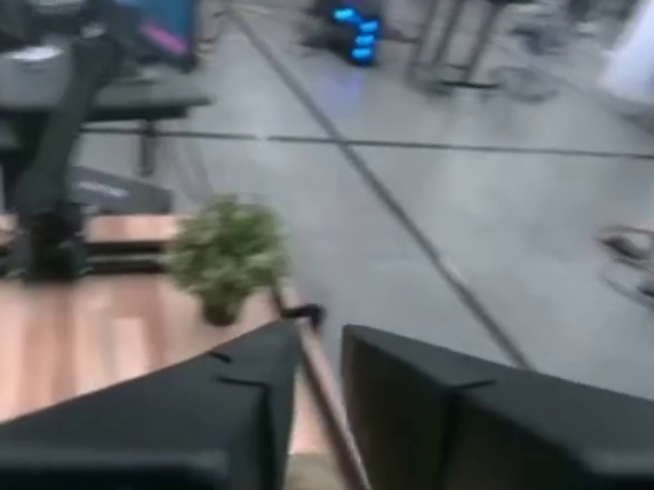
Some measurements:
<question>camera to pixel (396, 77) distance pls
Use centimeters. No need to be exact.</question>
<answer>538 centimeters</answer>
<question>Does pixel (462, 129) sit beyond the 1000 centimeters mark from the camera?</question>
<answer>No</answer>
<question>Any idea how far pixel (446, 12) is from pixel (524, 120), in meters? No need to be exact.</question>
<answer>1.27 meters</answer>
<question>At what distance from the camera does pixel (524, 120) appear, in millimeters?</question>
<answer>5236 millimeters</answer>
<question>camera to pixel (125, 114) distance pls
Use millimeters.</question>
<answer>1175 millimeters</answer>
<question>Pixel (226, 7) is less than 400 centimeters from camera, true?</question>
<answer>No</answer>
